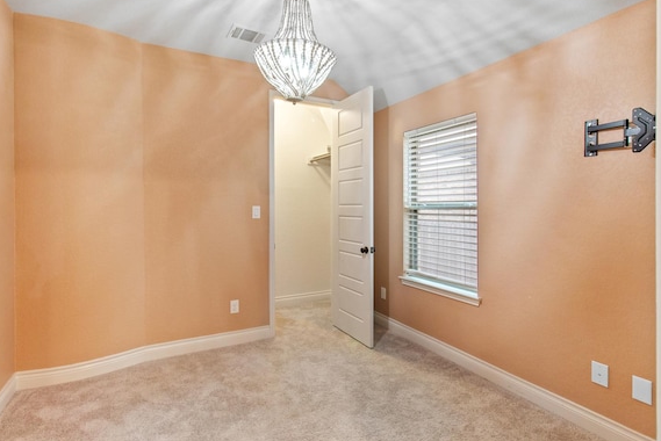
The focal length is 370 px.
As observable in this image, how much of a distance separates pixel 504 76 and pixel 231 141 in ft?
7.03

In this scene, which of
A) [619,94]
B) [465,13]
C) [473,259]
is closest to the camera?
[619,94]

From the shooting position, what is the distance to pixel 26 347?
2.47 metres

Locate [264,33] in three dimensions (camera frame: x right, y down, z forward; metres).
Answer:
(-0.49, -1.40, 2.74)

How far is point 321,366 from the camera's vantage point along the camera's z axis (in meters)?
2.85

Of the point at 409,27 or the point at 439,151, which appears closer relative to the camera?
the point at 409,27

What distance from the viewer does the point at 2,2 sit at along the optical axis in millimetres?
2177

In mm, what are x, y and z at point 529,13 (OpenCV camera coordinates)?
(1123, -1176, 2123)

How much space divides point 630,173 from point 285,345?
267cm

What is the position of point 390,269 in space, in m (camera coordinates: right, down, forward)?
(0.58, 0.47, 3.64)

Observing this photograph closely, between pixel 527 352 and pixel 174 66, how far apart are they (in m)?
3.28

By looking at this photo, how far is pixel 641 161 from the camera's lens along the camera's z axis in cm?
184

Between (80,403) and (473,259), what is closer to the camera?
(80,403)

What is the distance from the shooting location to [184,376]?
2676mm

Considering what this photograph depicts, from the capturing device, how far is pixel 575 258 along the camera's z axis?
2.14m

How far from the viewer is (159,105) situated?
9.51ft

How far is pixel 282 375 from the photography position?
8.88ft

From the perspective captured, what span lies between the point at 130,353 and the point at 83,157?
1491mm

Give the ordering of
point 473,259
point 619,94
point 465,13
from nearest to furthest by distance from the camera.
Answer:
point 619,94 → point 465,13 → point 473,259

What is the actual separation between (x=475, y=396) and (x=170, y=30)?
3.26 meters

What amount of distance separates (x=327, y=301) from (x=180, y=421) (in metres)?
2.72

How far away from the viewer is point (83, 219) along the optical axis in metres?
2.58

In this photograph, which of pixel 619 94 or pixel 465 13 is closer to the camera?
pixel 619 94
